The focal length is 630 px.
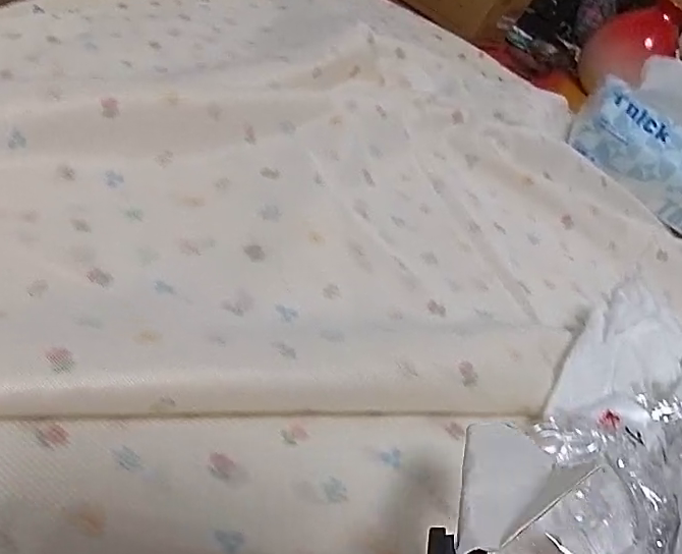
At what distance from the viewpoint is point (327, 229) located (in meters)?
0.240

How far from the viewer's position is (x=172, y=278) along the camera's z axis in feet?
0.648

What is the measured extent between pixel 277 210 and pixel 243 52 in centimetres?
14.8

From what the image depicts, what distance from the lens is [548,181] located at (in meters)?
0.339

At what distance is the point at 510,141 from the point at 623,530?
0.786 feet

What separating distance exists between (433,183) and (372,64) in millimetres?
99

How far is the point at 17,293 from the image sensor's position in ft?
0.554

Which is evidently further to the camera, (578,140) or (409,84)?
(578,140)

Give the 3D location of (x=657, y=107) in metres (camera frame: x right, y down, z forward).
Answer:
(0.220, -0.131, 0.400)

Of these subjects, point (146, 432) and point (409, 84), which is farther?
point (409, 84)

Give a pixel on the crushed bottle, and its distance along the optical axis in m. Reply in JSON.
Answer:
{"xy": [629, 520], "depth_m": 0.159}

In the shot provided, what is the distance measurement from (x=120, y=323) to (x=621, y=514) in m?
0.156

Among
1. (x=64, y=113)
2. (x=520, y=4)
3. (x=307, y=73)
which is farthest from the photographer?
(x=520, y=4)

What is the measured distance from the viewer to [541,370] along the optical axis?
0.213 metres

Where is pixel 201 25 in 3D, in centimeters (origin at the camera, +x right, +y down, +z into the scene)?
(-8.7, -15.1, 34.8)

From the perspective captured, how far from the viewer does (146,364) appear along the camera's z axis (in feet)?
0.527

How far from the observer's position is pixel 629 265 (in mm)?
331

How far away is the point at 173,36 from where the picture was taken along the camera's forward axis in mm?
326
